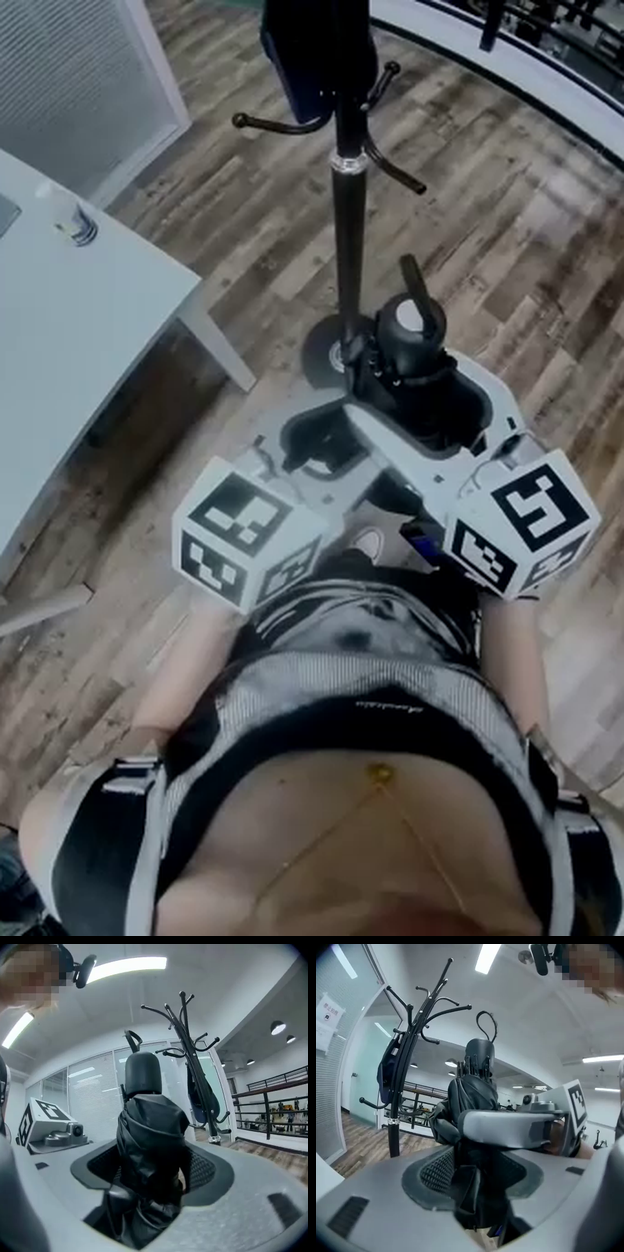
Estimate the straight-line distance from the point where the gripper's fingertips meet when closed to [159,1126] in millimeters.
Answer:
43

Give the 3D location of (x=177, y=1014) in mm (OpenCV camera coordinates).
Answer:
(574, -1971, 1647)

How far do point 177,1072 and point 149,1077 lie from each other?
1664 mm

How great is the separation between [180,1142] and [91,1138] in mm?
1842

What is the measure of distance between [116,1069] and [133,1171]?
1.68 meters

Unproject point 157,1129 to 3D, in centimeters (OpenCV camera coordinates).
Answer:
(0.3, 2.7, 7.6)

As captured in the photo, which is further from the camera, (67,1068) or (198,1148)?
(67,1068)

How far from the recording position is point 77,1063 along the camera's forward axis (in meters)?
1.46

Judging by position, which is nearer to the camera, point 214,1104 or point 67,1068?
point 214,1104

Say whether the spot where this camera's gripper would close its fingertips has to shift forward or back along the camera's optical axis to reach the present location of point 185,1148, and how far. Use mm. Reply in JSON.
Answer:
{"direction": "back", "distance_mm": 23}

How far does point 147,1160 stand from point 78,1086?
6.569 ft

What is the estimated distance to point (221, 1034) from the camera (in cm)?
140.9

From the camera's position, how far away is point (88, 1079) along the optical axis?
145.4cm

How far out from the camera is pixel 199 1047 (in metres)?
1.78

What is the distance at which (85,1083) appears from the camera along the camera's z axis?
1442 mm

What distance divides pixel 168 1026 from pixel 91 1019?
189.7 centimetres

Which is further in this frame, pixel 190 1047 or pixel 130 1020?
pixel 130 1020

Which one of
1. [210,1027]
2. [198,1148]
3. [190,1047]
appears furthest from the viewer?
[210,1027]

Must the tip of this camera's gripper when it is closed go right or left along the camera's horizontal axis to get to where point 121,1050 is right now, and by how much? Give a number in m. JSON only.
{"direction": "left", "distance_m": 0.619}

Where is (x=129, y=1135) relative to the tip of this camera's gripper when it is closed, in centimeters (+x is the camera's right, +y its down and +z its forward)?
(-1.0, -1.5, -3.0)

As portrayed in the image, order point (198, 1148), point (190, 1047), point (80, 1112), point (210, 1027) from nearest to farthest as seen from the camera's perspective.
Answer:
point (198, 1148), point (190, 1047), point (80, 1112), point (210, 1027)

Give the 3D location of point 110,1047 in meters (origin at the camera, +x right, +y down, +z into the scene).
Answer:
(-0.868, -1.006, 1.546)

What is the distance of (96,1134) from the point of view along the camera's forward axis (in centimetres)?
136.2

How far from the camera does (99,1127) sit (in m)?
1.38

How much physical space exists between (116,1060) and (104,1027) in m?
0.99

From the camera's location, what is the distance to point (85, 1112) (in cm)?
138.9

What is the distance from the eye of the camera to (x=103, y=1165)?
64 mm
